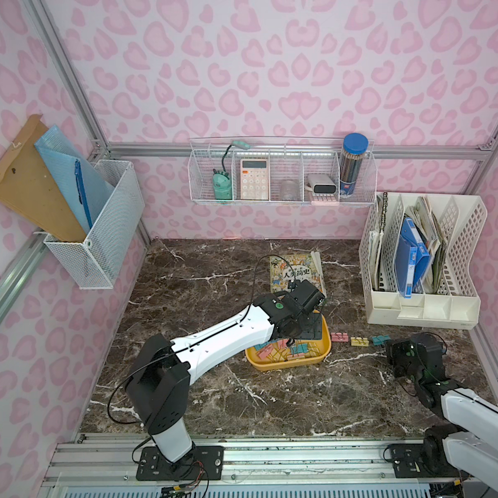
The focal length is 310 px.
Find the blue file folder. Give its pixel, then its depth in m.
(411, 259), 0.883 m
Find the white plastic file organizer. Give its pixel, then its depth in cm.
(417, 251), 87.2 cm
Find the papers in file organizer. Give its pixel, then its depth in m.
(421, 215), 0.968 m
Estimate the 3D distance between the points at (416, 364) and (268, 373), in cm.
40.0
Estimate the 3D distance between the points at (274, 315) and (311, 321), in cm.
18.6
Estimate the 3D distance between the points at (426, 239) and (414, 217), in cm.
9.9
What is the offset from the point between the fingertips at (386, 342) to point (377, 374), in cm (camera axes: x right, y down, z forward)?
-3.6, 8.8, -2.1
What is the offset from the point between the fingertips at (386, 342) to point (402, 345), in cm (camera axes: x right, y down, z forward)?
0.3, -1.7, -10.5
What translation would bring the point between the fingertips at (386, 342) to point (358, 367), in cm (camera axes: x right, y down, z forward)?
-8.4, 7.3, -0.7
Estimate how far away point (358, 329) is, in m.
0.98
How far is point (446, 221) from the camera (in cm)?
100.0
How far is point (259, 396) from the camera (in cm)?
85.2
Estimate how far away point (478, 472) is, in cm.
55.5
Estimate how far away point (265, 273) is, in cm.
112.8
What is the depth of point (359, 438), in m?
0.80
